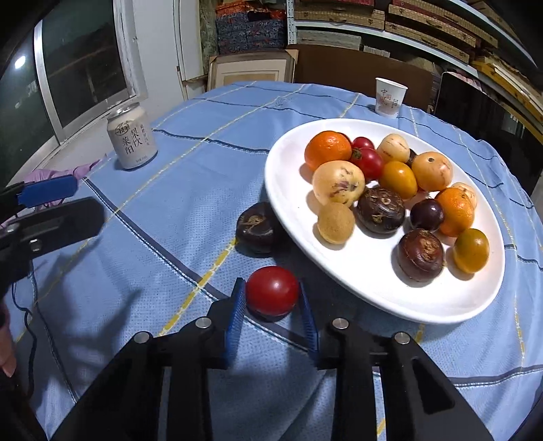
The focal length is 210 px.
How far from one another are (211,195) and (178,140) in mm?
169

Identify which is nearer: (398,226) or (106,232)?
(398,226)

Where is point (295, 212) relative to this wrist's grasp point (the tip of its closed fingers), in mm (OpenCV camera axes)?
(15, -51, 26)

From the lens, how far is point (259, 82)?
52.5 centimetres

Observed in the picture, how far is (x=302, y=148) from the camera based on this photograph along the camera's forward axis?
204 millimetres

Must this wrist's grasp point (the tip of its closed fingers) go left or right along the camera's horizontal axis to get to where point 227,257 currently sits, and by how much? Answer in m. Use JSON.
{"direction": "left", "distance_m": 0.036}

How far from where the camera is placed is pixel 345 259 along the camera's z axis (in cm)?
13.9

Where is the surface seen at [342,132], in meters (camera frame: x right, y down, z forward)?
(0.085, -0.122, 0.226)

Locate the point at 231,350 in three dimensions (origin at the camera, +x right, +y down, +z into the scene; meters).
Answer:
(-0.016, 0.046, 0.071)

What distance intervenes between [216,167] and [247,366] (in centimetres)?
20.6

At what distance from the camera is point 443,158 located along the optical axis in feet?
0.44

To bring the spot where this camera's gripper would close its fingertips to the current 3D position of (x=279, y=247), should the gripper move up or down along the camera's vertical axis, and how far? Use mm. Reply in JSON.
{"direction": "up", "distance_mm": 25}

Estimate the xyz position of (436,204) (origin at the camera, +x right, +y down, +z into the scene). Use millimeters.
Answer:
(132, -22, 130)

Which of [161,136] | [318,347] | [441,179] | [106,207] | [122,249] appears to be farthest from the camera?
[161,136]

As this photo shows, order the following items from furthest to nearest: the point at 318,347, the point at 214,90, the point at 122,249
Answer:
the point at 214,90 → the point at 122,249 → the point at 318,347

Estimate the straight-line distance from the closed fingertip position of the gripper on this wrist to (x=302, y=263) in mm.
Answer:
31

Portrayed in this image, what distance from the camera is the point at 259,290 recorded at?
0.11m

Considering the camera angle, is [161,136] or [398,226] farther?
[161,136]

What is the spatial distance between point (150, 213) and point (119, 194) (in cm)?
8.3

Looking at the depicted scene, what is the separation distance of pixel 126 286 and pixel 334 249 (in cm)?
16.7

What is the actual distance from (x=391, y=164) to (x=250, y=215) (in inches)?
5.17

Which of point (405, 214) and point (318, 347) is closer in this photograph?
point (318, 347)

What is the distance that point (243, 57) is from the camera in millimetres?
1012

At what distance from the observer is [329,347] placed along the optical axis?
0.07m

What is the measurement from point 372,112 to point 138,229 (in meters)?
0.48

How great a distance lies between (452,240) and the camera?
0.475 feet

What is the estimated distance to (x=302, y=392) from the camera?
3.69 inches
